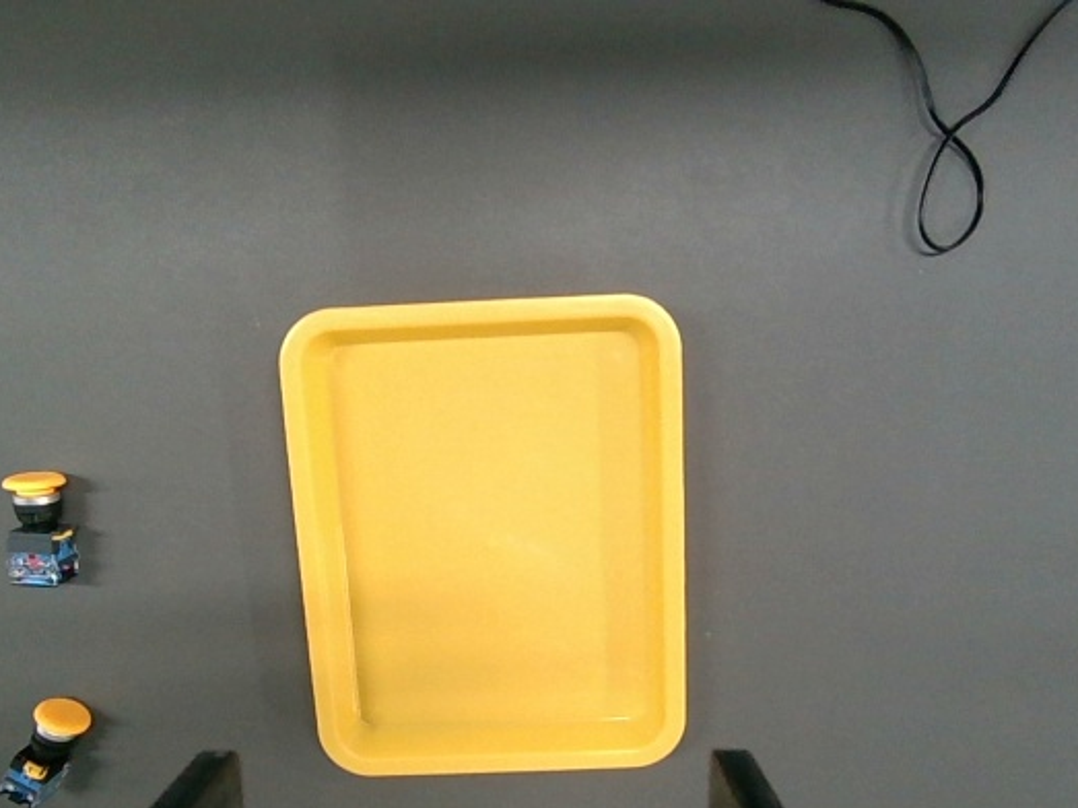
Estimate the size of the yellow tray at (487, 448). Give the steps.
Physical span ≈ 33.5 cm
Edges: (477, 301), (498, 769)
Span in the image = sqrt((498 - 477)^2 + (769 - 301)^2) = 468 px
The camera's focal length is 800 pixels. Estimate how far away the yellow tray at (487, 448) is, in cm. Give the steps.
Depth = focal length * physical span / span in the image = 800 * 33.5 / 468 = 57.3 cm
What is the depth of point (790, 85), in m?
0.515
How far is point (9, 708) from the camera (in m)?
0.619
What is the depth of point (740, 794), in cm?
13.0
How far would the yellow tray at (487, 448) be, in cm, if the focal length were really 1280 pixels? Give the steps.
Depth = focal length * physical span / span in the image = 1280 * 33.5 / 468 = 91.6 cm
